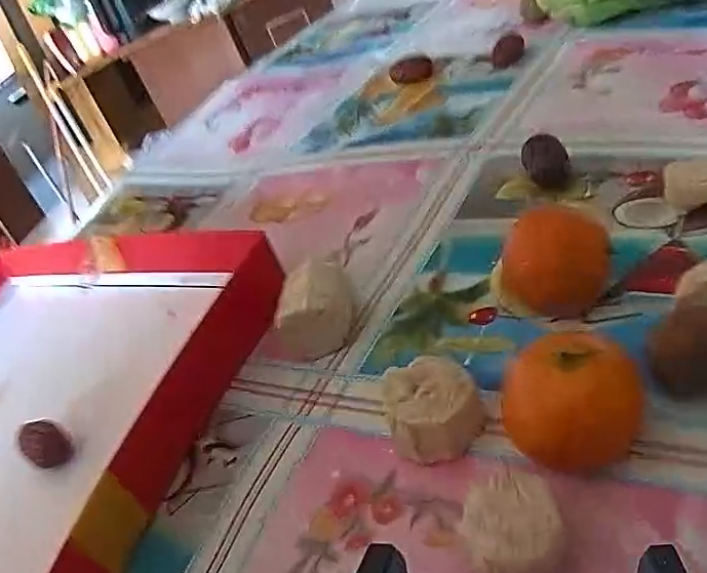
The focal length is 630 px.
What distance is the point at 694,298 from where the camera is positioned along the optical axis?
0.152m

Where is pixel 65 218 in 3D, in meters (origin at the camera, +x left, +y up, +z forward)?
(1.657, 0.432, 3.333)

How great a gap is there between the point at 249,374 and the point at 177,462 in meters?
0.044

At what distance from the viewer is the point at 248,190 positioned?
1.212ft

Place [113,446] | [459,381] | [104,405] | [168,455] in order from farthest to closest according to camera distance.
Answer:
[104,405] → [113,446] → [168,455] → [459,381]

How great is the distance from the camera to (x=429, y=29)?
0.493 m

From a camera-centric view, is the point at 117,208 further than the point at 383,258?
Yes

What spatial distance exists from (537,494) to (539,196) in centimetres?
14.7

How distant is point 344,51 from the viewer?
1.690 ft

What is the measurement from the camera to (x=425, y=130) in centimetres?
33.2

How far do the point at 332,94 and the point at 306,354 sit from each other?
27.2 cm

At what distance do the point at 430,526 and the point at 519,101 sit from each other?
243mm

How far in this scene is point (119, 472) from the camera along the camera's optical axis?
187 millimetres

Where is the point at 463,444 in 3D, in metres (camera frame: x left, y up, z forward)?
(-0.029, -0.043, 0.166)

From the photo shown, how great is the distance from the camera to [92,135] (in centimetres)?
210.0

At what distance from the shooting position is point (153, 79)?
1708 mm

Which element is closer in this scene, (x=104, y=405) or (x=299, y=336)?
(x=299, y=336)

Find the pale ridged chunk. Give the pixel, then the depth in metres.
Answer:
(514,531), 0.125 metres
